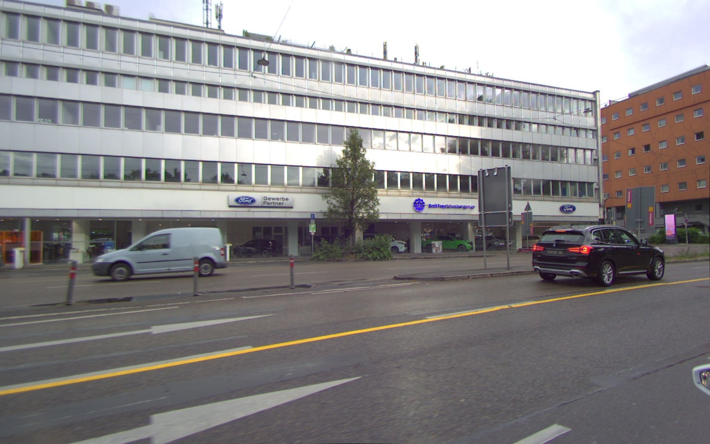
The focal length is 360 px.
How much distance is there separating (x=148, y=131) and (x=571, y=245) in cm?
2717

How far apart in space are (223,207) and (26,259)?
1240 centimetres

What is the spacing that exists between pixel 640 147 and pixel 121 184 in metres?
86.3

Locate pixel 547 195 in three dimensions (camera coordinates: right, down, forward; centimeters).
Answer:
(1966, -295, 3776)

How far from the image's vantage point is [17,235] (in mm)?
24170

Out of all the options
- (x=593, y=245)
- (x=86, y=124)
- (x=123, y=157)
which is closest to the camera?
(x=593, y=245)

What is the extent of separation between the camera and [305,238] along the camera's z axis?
126 ft

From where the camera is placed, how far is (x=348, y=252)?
88.9 feet

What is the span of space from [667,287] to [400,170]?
89.1ft

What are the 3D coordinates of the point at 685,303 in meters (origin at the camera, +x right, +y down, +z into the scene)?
(6.35, 1.48, 7.06)

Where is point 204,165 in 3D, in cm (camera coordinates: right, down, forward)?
(-1219, -455, 2892)

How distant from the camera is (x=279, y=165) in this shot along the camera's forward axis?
3234 centimetres

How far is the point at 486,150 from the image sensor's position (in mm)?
35922

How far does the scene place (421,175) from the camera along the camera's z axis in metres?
33.2

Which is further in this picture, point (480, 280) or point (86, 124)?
point (86, 124)

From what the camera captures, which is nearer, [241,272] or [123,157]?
[241,272]

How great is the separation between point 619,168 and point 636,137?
6.55m

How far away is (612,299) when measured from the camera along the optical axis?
7.58 metres

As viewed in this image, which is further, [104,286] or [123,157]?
[123,157]

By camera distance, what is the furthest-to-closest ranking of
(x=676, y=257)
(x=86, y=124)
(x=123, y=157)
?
1. (x=123, y=157)
2. (x=86, y=124)
3. (x=676, y=257)

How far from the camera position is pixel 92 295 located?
29.2 ft

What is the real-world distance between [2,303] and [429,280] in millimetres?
10176

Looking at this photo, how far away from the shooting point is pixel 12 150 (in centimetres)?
2360
